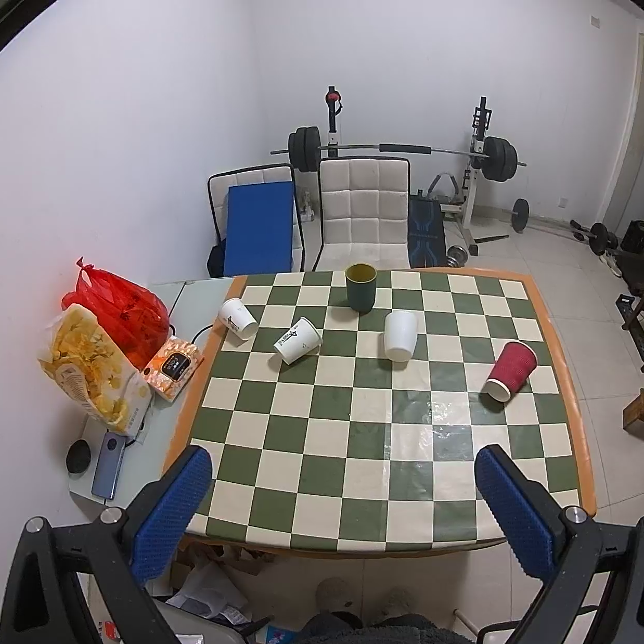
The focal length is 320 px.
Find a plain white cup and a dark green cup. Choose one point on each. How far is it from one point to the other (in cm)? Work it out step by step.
Plain white cup: at (400, 335), depth ≈ 64.4 cm
Dark green cup: at (361, 286), depth ≈ 70.1 cm
Difference in the image plane ≈ 13.6 cm
Depth difference = 70.1 − 64.4 = 5.7 cm
Distance = √(difference in the image plane² + depth difference²) = √(13.6² + 5.7²) = 14.7 cm
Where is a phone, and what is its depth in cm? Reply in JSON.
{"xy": [109, 465], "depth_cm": 54.2}
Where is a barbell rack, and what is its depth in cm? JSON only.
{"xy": [403, 149], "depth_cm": 171.1}
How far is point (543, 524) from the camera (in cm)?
6.7
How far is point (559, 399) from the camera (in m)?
0.590
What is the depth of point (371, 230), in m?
1.390
